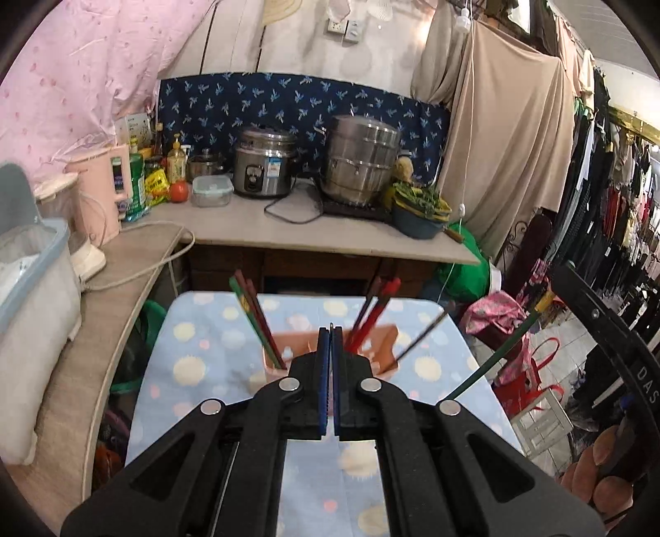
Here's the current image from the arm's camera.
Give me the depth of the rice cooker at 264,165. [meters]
Roughly 0.844m.
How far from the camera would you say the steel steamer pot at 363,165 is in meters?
Depth: 0.826m.
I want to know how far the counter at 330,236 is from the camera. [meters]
Its depth is about 0.792m.
